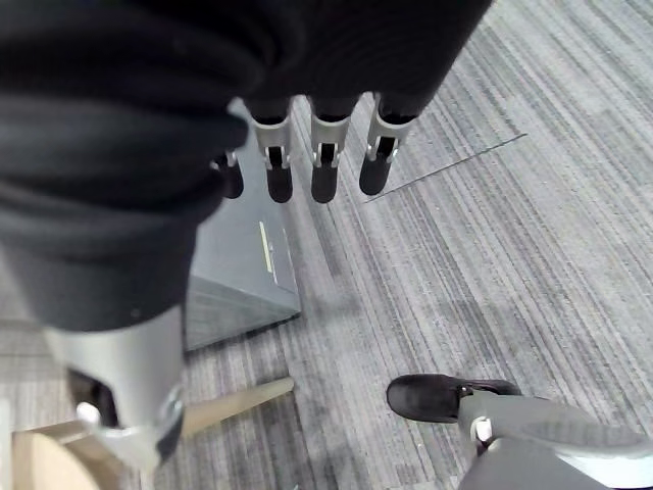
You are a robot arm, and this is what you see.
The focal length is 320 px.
Q1. Given point (49,117) and point (392,316), return the one farther from the camera.
A1. point (392,316)

Q2. What's the distance between point (392,316) and point (609,51)?
A2. 26.9 inches

Q3. Estimate how far from the lens point (609,51) is.
A3. 24.7 inches

Q4. how much farther is point (248,323) compared to point (324,79)
A4. 23.5 inches

Q5. How far away from the viewer does point (546,130) sit?
A5. 24.4 inches

